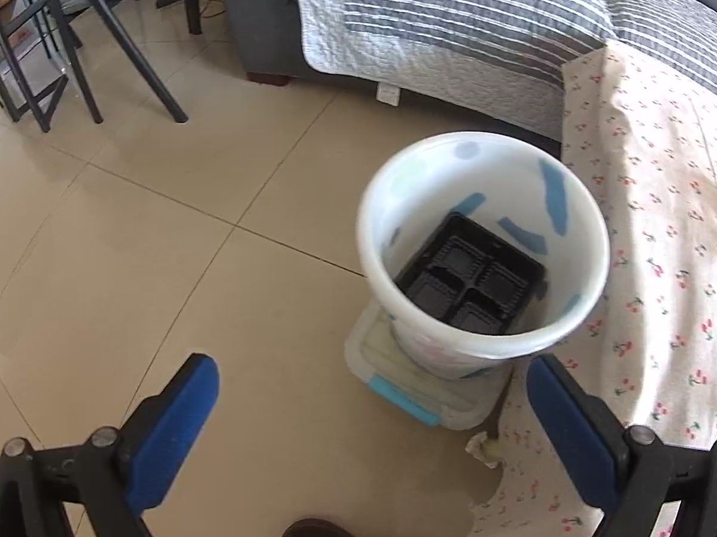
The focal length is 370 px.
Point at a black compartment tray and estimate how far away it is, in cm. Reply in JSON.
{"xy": [471, 281], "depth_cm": 34.8}
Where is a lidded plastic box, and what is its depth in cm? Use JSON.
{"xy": [418, 393], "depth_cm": 36.5}
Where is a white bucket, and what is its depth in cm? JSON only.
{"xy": [424, 188], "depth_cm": 32.5}
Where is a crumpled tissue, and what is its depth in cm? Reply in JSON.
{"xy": [483, 449], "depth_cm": 41.5}
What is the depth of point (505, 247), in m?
0.34
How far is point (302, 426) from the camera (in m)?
0.47
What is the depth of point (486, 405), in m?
0.35
